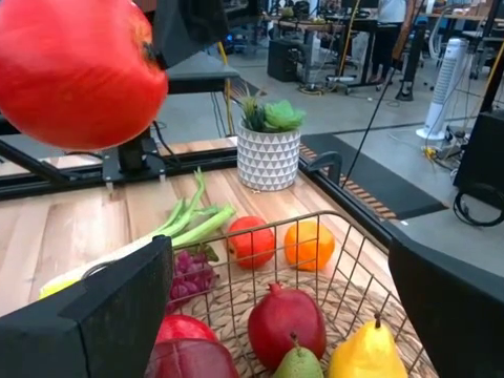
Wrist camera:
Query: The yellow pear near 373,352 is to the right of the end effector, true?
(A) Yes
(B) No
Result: A
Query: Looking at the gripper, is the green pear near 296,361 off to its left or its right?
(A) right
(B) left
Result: A
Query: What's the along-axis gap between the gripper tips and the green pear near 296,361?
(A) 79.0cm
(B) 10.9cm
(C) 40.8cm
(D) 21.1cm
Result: B
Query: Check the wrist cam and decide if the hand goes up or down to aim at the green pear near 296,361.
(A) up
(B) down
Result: B
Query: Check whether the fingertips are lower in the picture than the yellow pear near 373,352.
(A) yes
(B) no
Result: B
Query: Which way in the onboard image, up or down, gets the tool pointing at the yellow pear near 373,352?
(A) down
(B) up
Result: A
